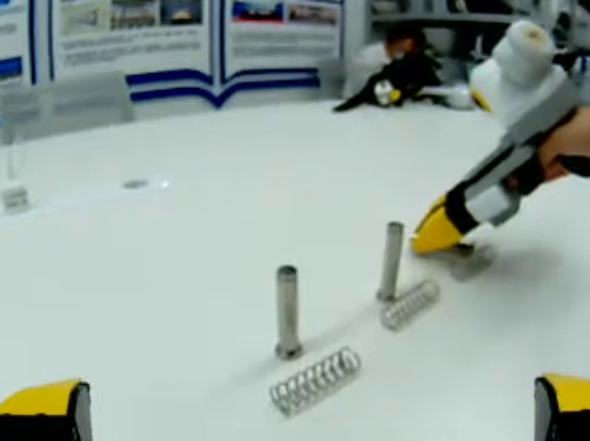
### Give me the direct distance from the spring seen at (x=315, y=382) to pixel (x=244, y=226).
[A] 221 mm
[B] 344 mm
A

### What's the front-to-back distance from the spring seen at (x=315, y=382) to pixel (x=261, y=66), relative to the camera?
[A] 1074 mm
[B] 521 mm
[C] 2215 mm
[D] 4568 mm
C

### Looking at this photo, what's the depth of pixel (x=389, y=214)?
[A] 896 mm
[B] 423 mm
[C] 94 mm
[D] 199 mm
B

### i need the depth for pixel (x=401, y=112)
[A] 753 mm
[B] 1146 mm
B

